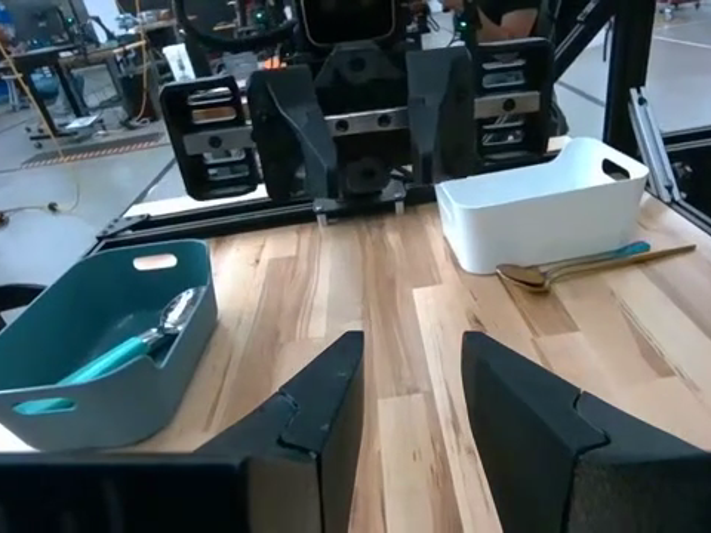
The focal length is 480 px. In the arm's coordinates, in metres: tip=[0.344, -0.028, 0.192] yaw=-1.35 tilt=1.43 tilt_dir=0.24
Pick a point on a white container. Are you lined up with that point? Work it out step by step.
White container: pixel (541, 213)
Where the gripper would land if lowered vertically: below the image
Offset right in the image: about 0.132 m
Offset up in the image: about 0.345 m
Image right, in the arm's axes = (cos(yaw), sin(yaw)) = (cos(-1.35), sin(-1.35)) = (0.219, -0.976)
Image up, in the arm's axes = (-sin(yaw), cos(yaw)) = (0.976, 0.219)
Move = offset right * image right + offset up * image up = 0.132 * (0.219, -0.976) + 0.345 * (0.976, 0.219) = (0.366, -0.053) m
Goal = tip + move = (0.344, -0.028) + (0.366, -0.053) = (0.710, -0.081) m
Distance to move = sqrt(0.366^2 + (-0.053)^2) = 0.370 m
Lined up (within 0.02 m)? 0.370 >= 0.02, so no
